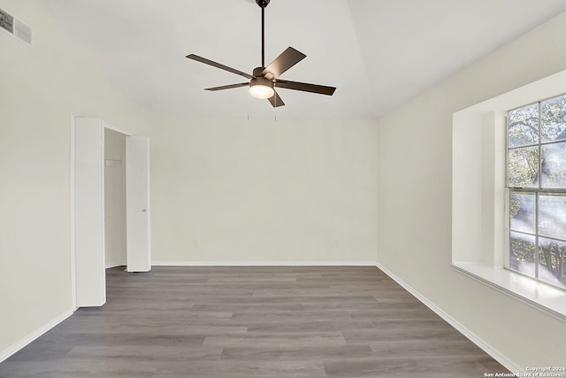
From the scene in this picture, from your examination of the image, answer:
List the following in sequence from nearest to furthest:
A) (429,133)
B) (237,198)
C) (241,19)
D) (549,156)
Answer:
1. (549,156)
2. (241,19)
3. (429,133)
4. (237,198)

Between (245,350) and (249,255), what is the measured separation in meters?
2.22

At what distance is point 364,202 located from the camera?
4332mm

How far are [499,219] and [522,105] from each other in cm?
104

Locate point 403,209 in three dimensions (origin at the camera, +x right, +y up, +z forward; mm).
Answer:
(1709, -288, 3445)

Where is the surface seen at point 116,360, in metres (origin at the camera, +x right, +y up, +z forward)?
(-1.35, -1.39, 1.98)

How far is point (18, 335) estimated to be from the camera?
211 centimetres

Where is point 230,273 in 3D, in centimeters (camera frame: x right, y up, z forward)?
(-84, -135, 388)

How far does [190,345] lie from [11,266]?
1.67 m

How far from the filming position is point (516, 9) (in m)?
1.62

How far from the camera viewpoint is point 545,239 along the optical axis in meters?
1.94

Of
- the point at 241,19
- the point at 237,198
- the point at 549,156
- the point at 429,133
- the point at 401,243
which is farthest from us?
the point at 237,198

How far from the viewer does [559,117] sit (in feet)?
6.07

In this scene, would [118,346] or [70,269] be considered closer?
[118,346]

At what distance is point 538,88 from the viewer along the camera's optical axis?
1.78 metres

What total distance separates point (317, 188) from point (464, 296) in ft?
8.25

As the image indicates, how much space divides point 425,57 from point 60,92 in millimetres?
3764

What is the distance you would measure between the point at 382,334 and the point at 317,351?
27.1 inches

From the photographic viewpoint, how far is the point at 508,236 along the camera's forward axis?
2.29 meters

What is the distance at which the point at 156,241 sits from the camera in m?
4.23

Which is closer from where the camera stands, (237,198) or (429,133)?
(429,133)

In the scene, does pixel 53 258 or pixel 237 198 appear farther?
pixel 237 198

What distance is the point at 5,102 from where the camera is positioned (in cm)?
204
